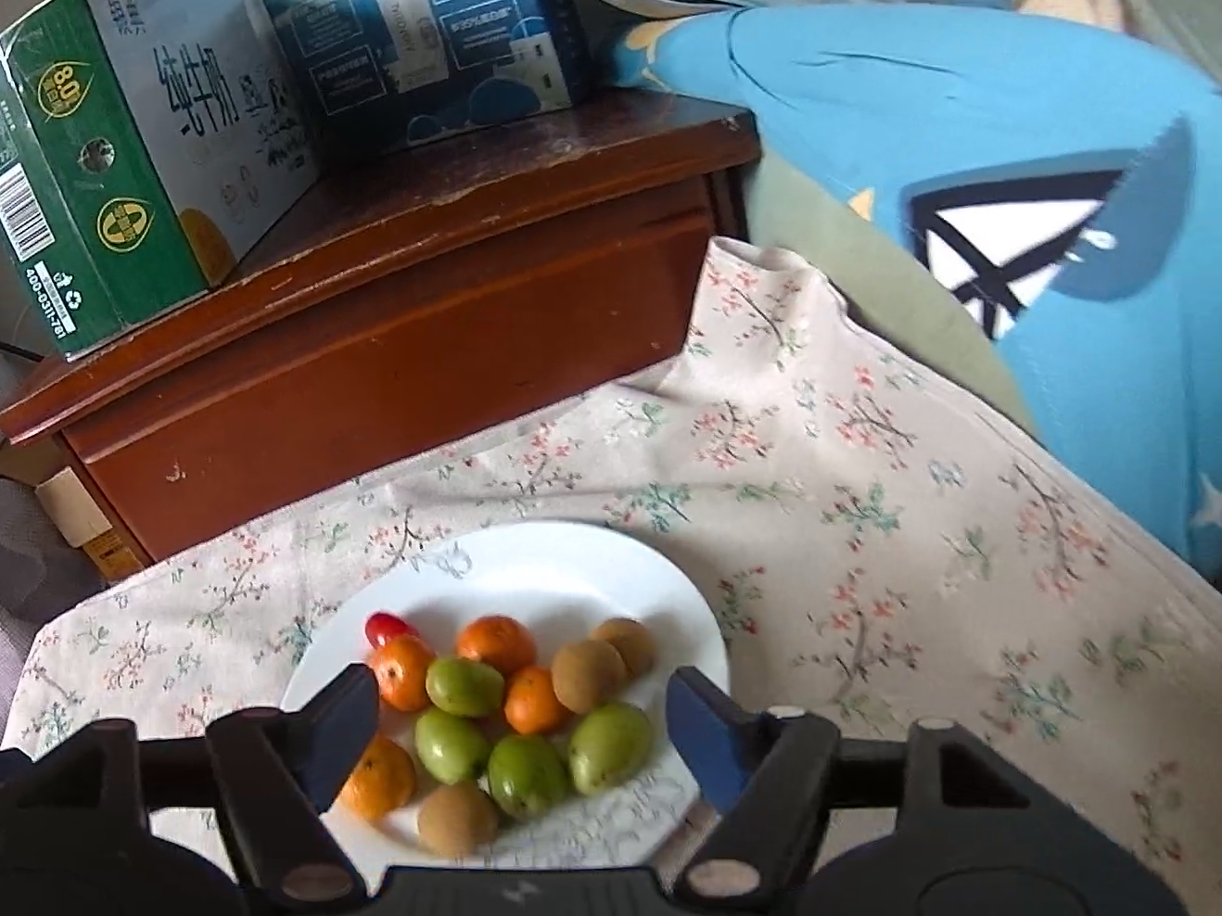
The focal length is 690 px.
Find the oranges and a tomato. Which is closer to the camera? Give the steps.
Oranges: at (495, 642), depth ~ 28.7 cm
Tomato: at (388, 627), depth ~ 32.3 cm
Depths: 28.7 < 32.3
Answer: oranges
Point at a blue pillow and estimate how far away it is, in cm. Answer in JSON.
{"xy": [1038, 198], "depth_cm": 15.3}
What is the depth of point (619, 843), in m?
0.223
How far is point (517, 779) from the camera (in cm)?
23.7
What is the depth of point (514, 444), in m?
0.434
